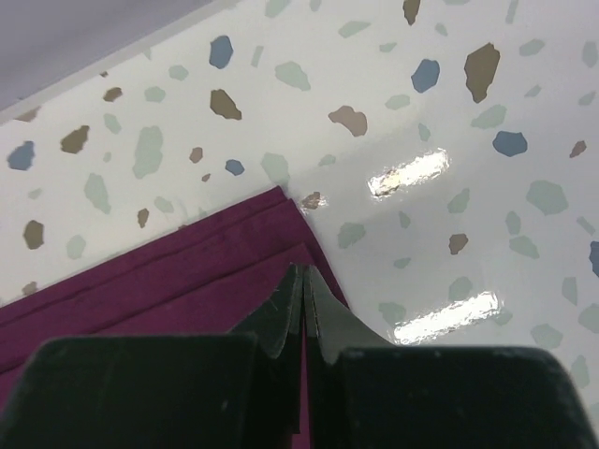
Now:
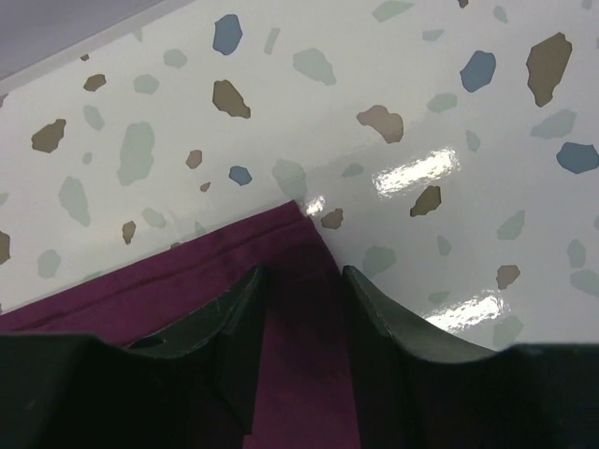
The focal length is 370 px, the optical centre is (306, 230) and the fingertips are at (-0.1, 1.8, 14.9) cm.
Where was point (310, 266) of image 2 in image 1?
[293, 241]
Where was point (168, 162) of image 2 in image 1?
[175, 158]
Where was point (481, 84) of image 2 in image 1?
[429, 86]
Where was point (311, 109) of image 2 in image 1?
[291, 111]
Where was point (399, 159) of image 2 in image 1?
[364, 149]
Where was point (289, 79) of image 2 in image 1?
[272, 86]
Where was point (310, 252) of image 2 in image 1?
[293, 228]
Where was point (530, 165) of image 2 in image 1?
[471, 150]
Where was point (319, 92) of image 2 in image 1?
[297, 96]
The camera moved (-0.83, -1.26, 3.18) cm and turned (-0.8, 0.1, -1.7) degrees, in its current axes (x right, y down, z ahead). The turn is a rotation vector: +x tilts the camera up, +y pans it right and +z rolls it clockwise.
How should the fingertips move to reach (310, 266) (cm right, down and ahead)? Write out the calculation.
In image 1: (293, 241)
Lens distortion: small
Without the rotation = (293, 241) rotated by (0.8, -0.1, 1.7) degrees = (292, 235)
Parallax in y = 235 − 266 = -31 px
Pixels from centre = 235 − 230 = 5 px
Depth = (focal length × move down − pixels from centre × move ahead) / parallax = (370 × (-1.26) − 5 × 3.18) / (-31) = (-466.2 − 15.9) / (-31) = -482.1 / (-31) = 15.6 cm
Right of the camera = (x − centre x) × depth / focal length = (310 − 306) × 15.6 / 370 = 0.2 cm
Down from the camera = (y − centre y) × depth / focal length = (266 − 230) × 15.6 / 370 = 1.5 cm
From the fingertips = (right, down, depth) − fingertips = (0.2, 1.5, 15.6) − (-0.1, 1.8, 14.9) = (0.3, -0.3, 0.7) cm
Is that point where the fingertips would close? maybe
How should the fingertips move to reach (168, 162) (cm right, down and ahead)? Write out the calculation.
In image 1: (175, 158)
Lens distortion: small
Without the rotation = (175, 158) rotated by (0.8, -0.1, 1.7) degrees = (176, 149)
Parallax in y = 149 − 162 = -13 px
Pixels from centre = 149 − 230 = -81 px
Depth = (focal length × move down − pixels from centre × move ahead) / parallax = (370 × (-1.26) − (-81) × 3.18) / (-13) = (-466.2 − (-257.58)) / (-13) = -208.62 / (-13) = 16.0 cm
Right of the camera = (x − centre x) × depth / focal length = (168 − 306) × 16.0 / 370 = -6.0 cm
Down from the camera = (y − centre y) × depth / focal length = (162 − 230) × 16.0 / 370 = -2.9 cm
From the fingertips = (right, down, depth) − fingertips = (-6.0, -2.9, 16.0) − (-0.1, 1.8, 14.9) = (-5.9, -4.7, 1.1) cm
Is that point where the fingertips would close? no
